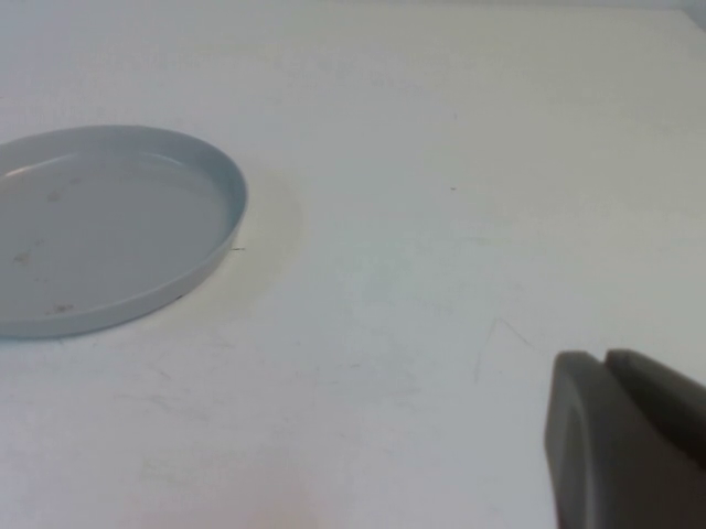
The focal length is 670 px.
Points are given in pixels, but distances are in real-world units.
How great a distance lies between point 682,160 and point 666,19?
0.946 feet

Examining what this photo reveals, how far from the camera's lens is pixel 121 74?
1.778ft

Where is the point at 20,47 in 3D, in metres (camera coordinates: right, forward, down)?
(-0.285, 0.581, -0.199)

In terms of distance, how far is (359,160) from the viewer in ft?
1.455

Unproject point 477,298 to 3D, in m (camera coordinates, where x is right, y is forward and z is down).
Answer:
(0.064, 0.341, 0.010)

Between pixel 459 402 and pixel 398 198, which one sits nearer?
pixel 459 402

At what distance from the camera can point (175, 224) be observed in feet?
1.255

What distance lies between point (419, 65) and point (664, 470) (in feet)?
1.731

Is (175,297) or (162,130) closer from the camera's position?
(175,297)

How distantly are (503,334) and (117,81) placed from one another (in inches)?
14.91

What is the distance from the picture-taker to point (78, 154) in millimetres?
432

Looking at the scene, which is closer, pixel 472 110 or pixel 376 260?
pixel 376 260

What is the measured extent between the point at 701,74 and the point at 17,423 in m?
0.562

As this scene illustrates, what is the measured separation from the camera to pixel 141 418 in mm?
280

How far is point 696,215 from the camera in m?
0.401

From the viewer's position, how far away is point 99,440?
27.2 cm

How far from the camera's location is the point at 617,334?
12.68 inches
